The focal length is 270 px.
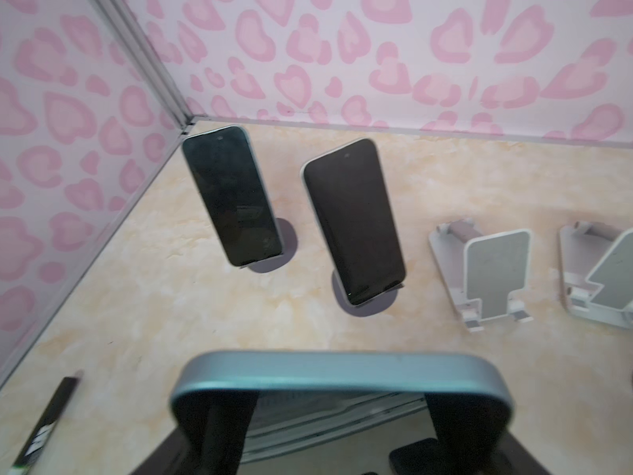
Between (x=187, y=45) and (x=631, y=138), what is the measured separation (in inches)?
29.76

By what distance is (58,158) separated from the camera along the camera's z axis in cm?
46.3

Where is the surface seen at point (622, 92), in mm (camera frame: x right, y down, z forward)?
(422, -187, 336)

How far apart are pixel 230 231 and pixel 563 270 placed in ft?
1.292

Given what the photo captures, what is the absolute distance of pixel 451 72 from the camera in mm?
392

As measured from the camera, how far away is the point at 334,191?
230mm

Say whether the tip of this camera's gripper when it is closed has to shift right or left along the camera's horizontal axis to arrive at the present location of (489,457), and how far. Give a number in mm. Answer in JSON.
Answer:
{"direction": "right", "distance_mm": 31}

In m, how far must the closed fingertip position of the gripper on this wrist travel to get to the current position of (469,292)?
0.223

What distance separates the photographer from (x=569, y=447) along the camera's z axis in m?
0.222

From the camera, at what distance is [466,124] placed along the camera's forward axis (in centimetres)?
44.5

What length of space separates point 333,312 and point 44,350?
391 mm

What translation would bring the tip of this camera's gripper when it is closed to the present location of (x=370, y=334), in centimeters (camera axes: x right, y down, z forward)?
(5.7, 5.5, 21.2)

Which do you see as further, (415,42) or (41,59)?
(41,59)

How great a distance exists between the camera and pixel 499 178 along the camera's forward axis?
0.375 meters

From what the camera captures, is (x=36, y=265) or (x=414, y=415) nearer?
(x=414, y=415)

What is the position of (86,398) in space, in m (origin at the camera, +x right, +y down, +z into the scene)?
(-0.274, 0.180, 0.338)

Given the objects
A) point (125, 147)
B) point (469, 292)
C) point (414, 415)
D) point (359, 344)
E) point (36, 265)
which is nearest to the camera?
point (414, 415)

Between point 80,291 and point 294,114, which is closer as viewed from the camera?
point 80,291

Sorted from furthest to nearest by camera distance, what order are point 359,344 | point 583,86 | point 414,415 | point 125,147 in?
point 125,147, point 583,86, point 359,344, point 414,415

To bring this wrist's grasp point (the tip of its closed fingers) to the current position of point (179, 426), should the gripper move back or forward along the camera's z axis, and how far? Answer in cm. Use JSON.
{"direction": "back", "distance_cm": 3.9}

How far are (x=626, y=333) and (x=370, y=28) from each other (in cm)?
46.9

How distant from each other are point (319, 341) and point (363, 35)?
41.1 centimetres

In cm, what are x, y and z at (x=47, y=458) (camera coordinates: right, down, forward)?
(-29.3, 22.6, 31.2)

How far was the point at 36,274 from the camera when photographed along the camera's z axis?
0.460m

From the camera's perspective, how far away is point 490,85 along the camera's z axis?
38.7 centimetres

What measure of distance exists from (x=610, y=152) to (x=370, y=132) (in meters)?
0.359

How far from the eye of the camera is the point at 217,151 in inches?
11.39
